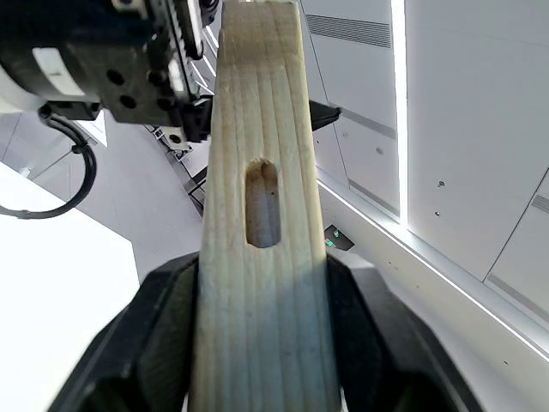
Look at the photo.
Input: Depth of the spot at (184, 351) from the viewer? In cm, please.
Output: About 7.2 centimetres
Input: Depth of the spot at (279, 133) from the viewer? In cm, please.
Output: About 10.5 centimetres
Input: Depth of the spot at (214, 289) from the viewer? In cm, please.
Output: About 8.1 centimetres
